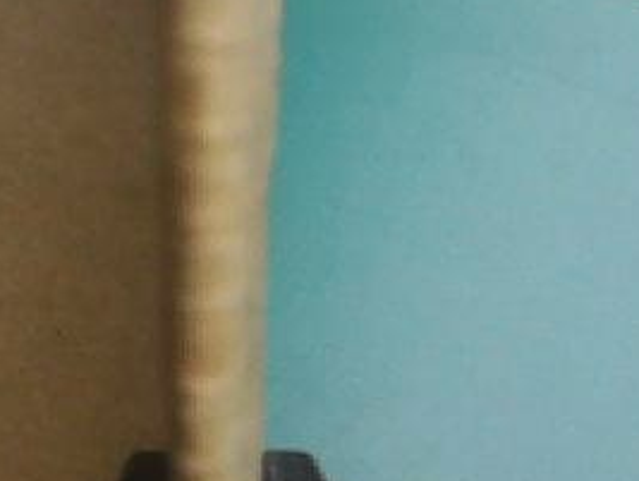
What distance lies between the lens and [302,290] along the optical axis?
0.446m

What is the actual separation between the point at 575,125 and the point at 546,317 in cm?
8.4

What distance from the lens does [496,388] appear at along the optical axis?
0.430 metres

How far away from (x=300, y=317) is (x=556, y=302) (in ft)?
0.308

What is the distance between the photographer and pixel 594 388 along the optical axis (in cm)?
43.1

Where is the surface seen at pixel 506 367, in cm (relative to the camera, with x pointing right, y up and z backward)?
(6.6, -4.6, -43.4)

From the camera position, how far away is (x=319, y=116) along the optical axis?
0.479m

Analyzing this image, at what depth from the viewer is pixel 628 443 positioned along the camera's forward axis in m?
0.423

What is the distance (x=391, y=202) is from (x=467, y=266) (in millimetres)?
39

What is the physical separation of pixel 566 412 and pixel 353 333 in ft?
0.259

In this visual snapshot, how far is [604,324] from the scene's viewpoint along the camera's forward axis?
442 millimetres

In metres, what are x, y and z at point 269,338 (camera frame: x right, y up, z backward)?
(-0.019, -0.036, -0.437)

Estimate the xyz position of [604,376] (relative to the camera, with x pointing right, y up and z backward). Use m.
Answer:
(0.100, -0.048, -0.433)

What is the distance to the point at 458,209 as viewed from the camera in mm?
462

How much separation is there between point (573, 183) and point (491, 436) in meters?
0.108

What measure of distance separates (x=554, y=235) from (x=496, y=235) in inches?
0.83

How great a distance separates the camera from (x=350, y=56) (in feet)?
1.618

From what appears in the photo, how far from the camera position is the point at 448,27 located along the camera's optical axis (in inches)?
19.67
